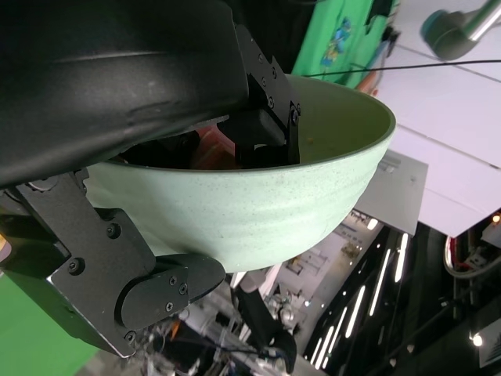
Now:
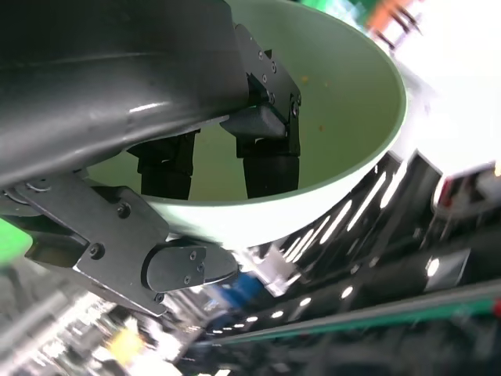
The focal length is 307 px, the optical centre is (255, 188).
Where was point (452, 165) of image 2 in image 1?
[454, 225]
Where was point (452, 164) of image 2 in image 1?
[453, 223]
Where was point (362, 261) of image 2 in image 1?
[397, 351]
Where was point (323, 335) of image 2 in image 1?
out of view
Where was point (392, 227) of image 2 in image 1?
[416, 302]
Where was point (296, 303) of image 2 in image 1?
out of view
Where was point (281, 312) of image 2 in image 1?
out of view
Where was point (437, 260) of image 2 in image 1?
[478, 333]
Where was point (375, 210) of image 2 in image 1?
[392, 286]
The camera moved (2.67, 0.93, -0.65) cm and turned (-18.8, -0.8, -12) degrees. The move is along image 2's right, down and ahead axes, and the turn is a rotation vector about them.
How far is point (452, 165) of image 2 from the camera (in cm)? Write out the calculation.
Match in image 1: (454, 225)
Lens distortion: small
With the camera's turn undone = (454, 225) rotated by (18.8, 0.8, 12) degrees = (457, 166)
Shift in x = 457 - 452 = 5 px, too small to triangulate
Estimated depth: about 203.2 cm
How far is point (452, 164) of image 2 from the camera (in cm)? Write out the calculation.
Match in image 1: (453, 223)
Lens distortion: small
With the camera's turn undone = (453, 223) rotated by (18.8, 0.8, 12) degrees = (457, 163)
Shift in x = 457 - 452 = 5 px, too small to triangulate
Estimated depth: about 201.6 cm
